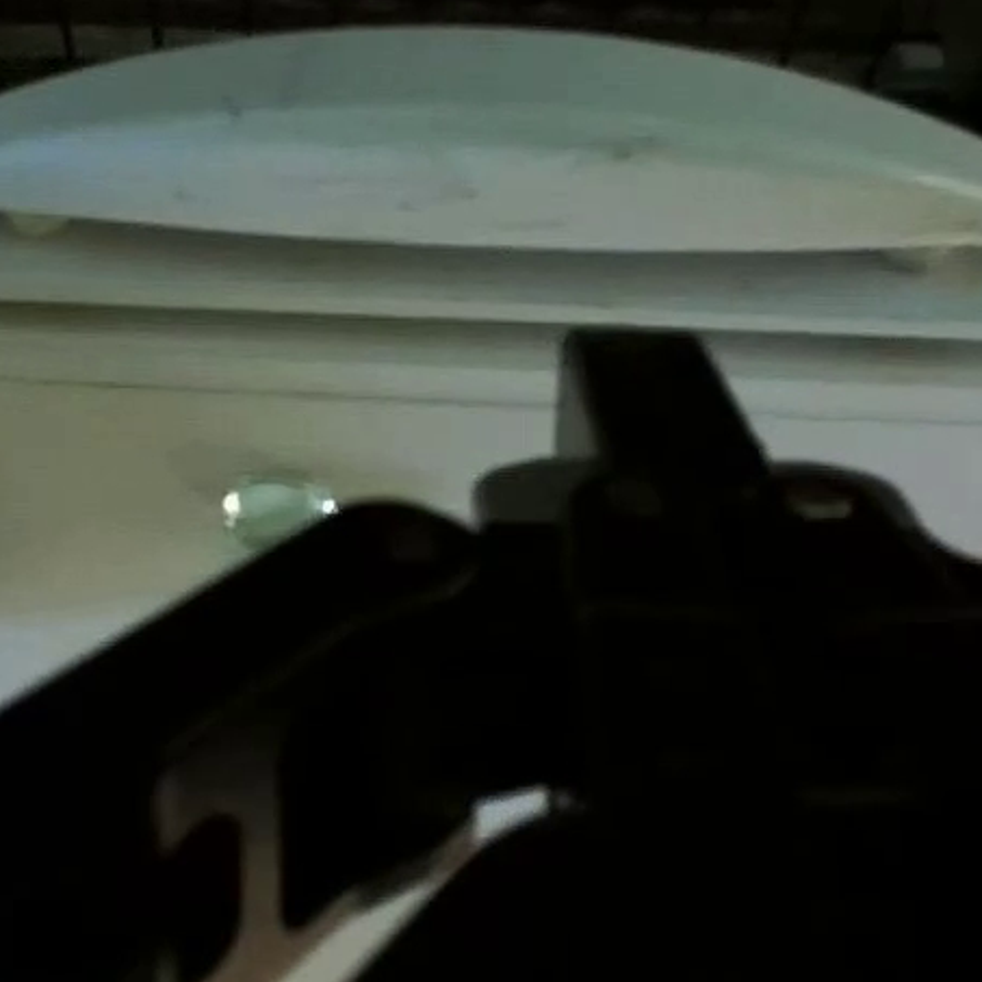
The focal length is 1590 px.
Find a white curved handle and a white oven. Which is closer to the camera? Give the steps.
White curved handle: at (523, 141), depth ≈ 19.1 cm
White oven: at (70, 22), depth ≈ 37.6 cm
Compare the depths: 19.1 < 37.6
Answer: white curved handle
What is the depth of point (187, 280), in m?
0.213
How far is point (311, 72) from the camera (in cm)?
19.6
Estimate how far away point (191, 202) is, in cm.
20.2
